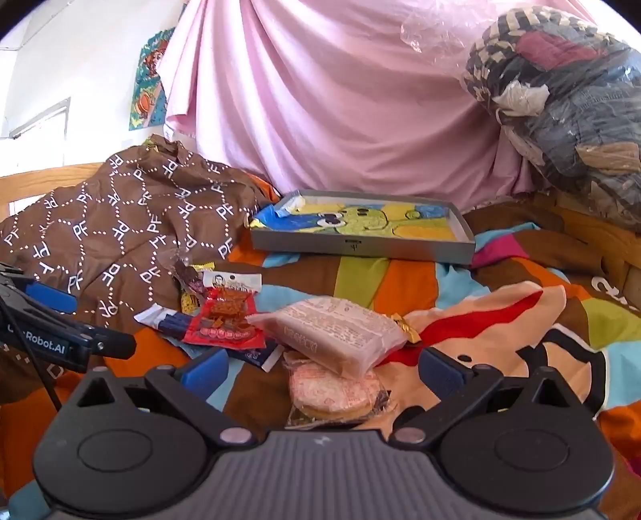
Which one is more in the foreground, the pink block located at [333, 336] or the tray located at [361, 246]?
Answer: Closer: the pink block
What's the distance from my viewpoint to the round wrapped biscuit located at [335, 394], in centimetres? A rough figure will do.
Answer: The depth is 21 centimetres.
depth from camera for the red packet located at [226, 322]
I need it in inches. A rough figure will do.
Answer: 12 inches from the camera.
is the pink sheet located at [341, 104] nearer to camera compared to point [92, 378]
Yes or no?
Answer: no
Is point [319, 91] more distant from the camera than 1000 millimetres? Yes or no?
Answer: no
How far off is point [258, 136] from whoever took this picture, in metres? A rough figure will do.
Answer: Point [258, 136] sits about 0.64 metres away.
